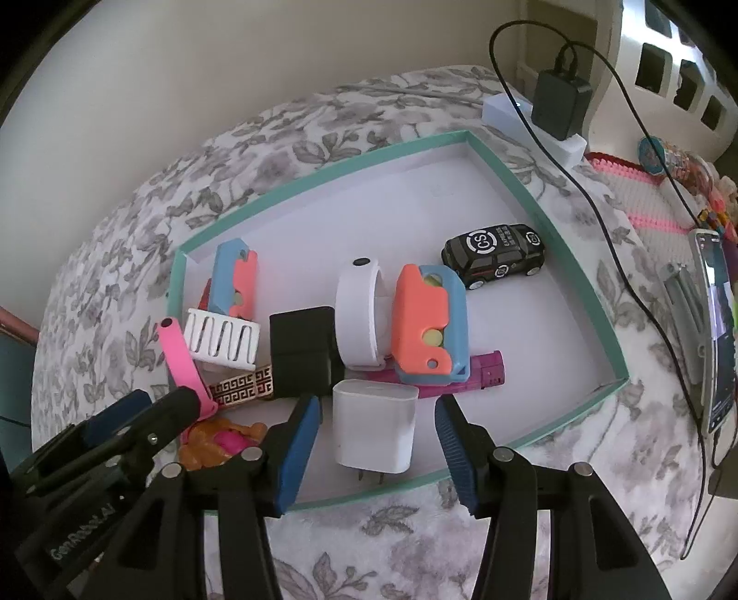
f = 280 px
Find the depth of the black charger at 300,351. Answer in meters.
0.155 metres.
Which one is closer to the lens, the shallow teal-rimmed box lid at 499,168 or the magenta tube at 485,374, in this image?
The magenta tube.
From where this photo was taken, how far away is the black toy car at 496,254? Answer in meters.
0.152 metres.
